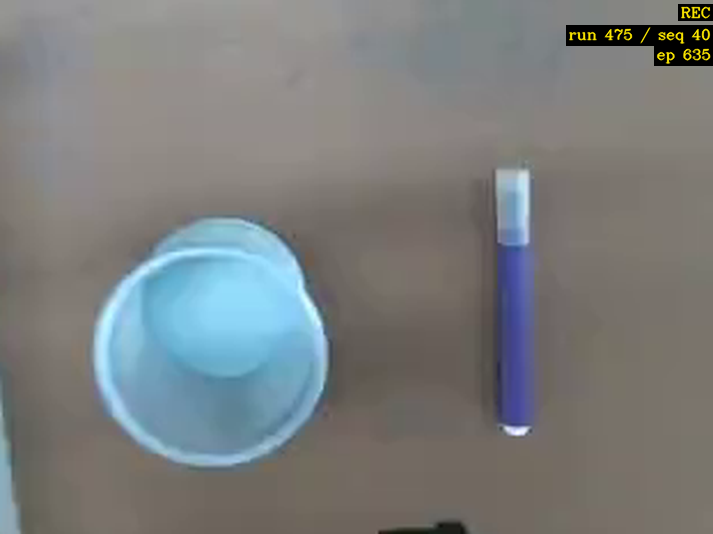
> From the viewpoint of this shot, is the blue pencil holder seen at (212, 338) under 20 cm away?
No.
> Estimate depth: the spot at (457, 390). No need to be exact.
46 cm.
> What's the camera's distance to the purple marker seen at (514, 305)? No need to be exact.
44 cm.
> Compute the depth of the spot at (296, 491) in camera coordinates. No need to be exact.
46 cm.
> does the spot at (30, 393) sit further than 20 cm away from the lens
Yes.
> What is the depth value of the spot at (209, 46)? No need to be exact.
41 cm.
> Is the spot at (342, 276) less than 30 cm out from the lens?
No.
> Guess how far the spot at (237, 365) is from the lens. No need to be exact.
44 cm.
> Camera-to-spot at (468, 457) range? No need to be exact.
46 cm.
